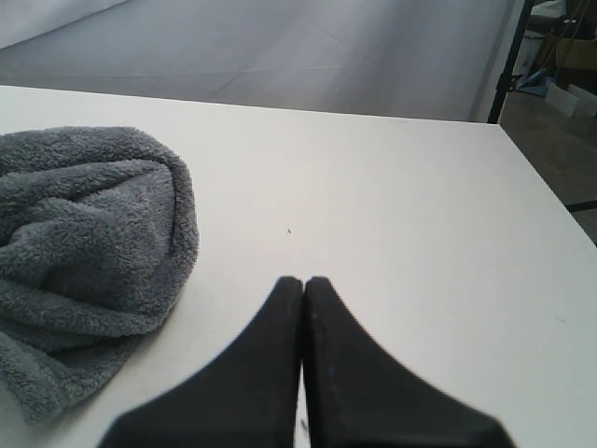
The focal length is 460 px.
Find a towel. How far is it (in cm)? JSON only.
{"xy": [84, 243], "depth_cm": 24.5}
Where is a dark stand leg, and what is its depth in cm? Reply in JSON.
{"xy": [511, 58], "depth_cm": 87.3}
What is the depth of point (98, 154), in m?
0.281
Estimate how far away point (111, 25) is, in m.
0.858
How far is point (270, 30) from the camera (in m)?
0.873
